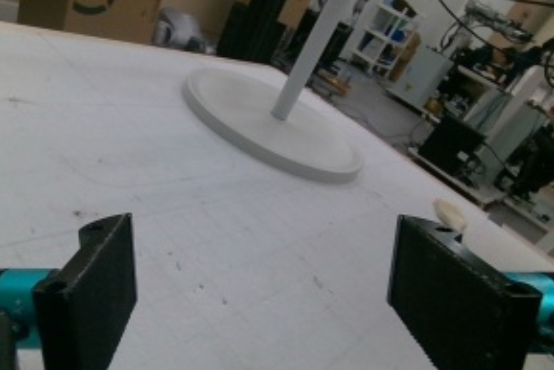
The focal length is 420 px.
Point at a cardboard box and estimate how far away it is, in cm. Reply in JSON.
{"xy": [104, 16], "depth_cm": 169.5}
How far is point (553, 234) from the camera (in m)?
2.601
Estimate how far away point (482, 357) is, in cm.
7.2
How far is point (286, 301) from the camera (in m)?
0.232
